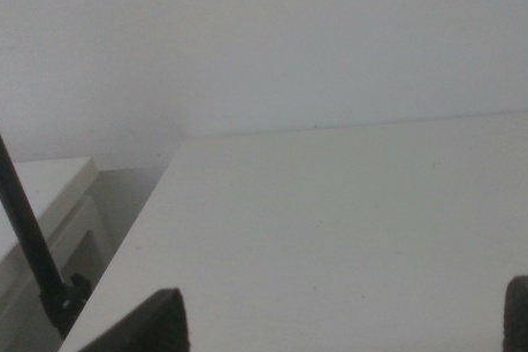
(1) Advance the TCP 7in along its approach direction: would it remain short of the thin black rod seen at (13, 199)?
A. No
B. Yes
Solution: B
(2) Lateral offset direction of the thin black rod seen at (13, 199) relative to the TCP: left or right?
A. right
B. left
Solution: B
